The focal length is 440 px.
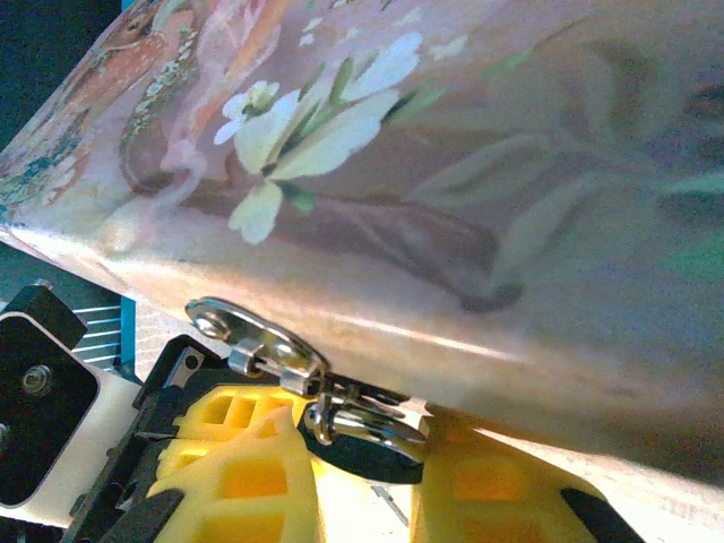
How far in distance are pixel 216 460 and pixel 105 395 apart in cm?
10.6

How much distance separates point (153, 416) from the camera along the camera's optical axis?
15.2cm

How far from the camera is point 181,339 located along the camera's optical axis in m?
0.190

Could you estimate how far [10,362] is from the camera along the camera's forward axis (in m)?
0.121

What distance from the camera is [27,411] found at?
0.408ft

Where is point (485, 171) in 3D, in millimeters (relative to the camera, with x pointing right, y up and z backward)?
(17, 14, -60)

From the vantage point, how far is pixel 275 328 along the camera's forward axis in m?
0.072

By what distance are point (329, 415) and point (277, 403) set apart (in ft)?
0.210

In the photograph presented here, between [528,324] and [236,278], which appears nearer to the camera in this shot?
[528,324]

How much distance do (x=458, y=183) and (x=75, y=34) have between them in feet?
2.112

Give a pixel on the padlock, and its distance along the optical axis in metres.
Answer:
[378, 455], 0.076 metres

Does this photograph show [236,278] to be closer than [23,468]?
Yes

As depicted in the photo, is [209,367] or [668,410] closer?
[668,410]

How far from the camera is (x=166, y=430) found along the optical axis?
14.6 centimetres

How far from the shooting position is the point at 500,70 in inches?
2.64

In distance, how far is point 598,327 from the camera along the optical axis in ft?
0.149

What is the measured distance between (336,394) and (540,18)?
2.78 inches

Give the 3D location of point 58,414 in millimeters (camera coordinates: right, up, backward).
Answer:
(-93, -42, -133)
